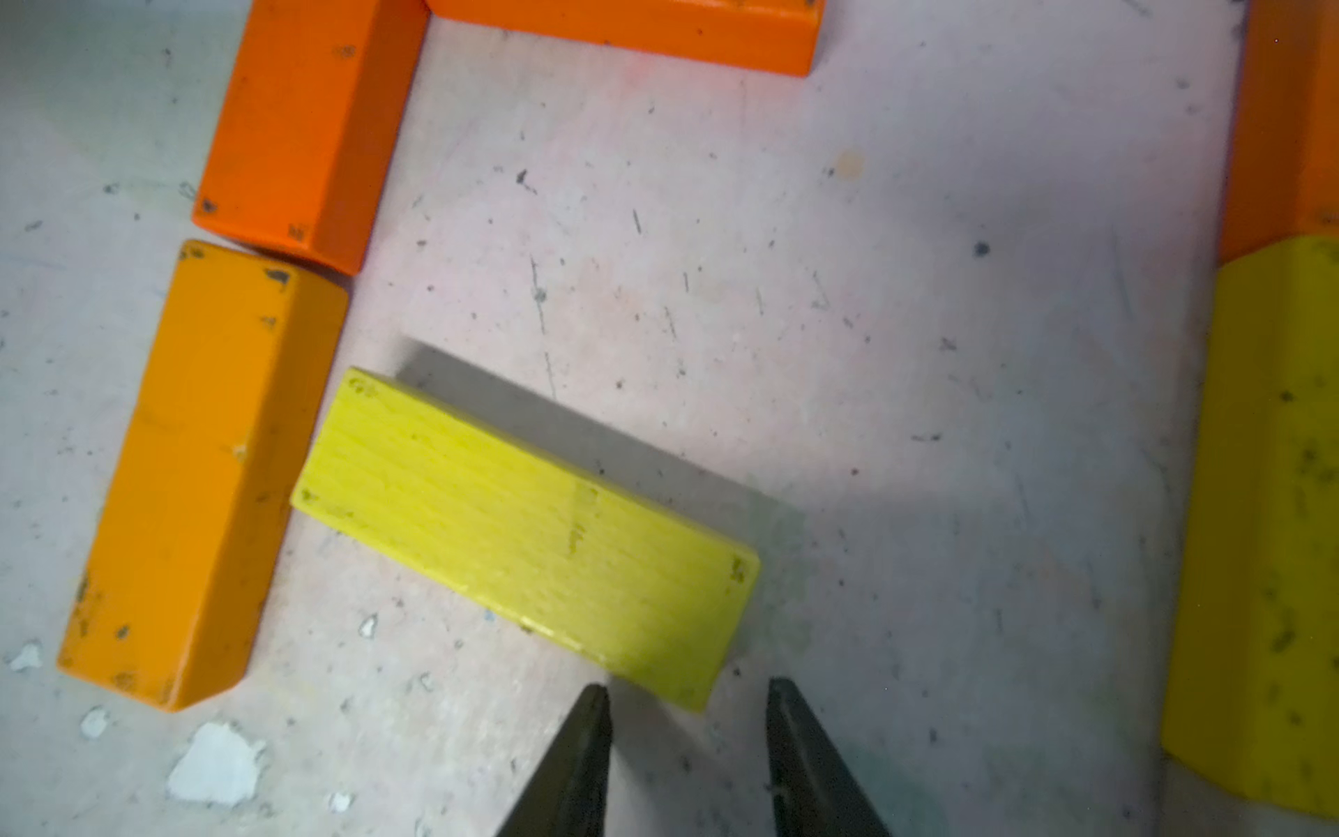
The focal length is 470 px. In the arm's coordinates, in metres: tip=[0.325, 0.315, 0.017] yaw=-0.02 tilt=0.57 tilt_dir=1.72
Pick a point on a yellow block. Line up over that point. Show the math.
Yellow block: at (522, 536)
Spot straight below the gripper: (678, 701)
Error right in the image ≈ -0.028 m
Error up in the image ≈ 0.031 m
Image right, in the arm's axes = (cos(yaw), sin(yaw)) = (cos(-0.02), sin(-0.02)) = (1.000, -0.020)
Image up, in the arm's axes = (-sin(yaw), cos(yaw)) = (0.020, 1.000)
Move = error right × image right + error up × image up = -0.028 × (1.000, -0.020) + 0.031 × (0.020, 1.000) = (-0.027, 0.032) m
Goal = tip + move = (0.325, 0.315) + (-0.027, 0.032) = (0.298, 0.347) m
Length of the move = √((-0.027)² + 0.032²) = 0.042 m
Lined up before the move (within 0.02 m)? 0.042 ≥ 0.02, so no
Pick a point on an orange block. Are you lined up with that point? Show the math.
Orange block: at (311, 123)
Spot straight below the gripper: (678, 701)
Error right in the image ≈ -0.075 m
Error up in the image ≈ 0.111 m
Image right, in the arm's axes = (cos(yaw), sin(yaw)) = (cos(-0.02), sin(-0.02)) = (1.000, -0.020)
Image up, in the arm's axes = (-sin(yaw), cos(yaw)) = (0.020, 1.000)
Move = error right × image right + error up × image up = -0.075 × (1.000, -0.020) + 0.111 × (0.020, 1.000) = (-0.073, 0.113) m
Goal = tip + move = (0.325, 0.315) + (-0.073, 0.113) = (0.252, 0.428) m
Length of the move = √((-0.073)² + 0.113²) = 0.135 m
Lined up (within 0.02 m)? 0.135 ≥ 0.02, so no
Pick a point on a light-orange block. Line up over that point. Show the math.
Light-orange block: at (203, 471)
Spot straight below the gripper: (678, 701)
Error right in the image ≈ -0.097 m
Error up in the image ≈ 0.043 m
Image right, in the arm's axes = (cos(yaw), sin(yaw)) = (cos(-0.02), sin(-0.02)) = (1.000, -0.020)
Image up, in the arm's axes = (-sin(yaw), cos(yaw)) = (0.020, 1.000)
Move = error right × image right + error up × image up = -0.097 × (1.000, -0.020) + 0.043 × (0.020, 1.000) = (-0.096, 0.045) m
Goal = tip + move = (0.325, 0.315) + (-0.096, 0.045) = (0.229, 0.360) m
Length of the move = √((-0.096)² + 0.045²) = 0.106 m
Lined up before the move (within 0.02 m)? 0.106 ≥ 0.02, so no
